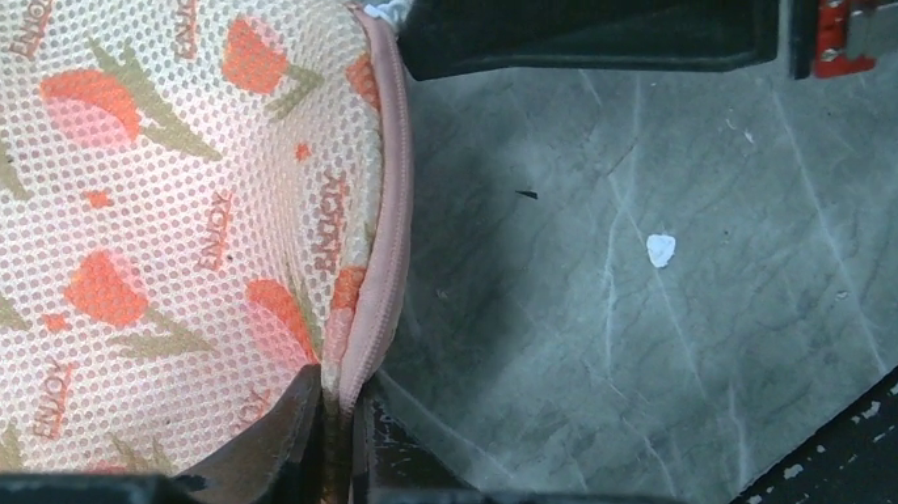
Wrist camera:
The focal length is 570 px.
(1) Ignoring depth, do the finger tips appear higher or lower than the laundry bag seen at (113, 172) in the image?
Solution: lower
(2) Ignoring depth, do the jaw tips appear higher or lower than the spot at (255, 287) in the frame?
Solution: lower
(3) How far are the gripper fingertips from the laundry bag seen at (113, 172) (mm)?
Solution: around 88 mm
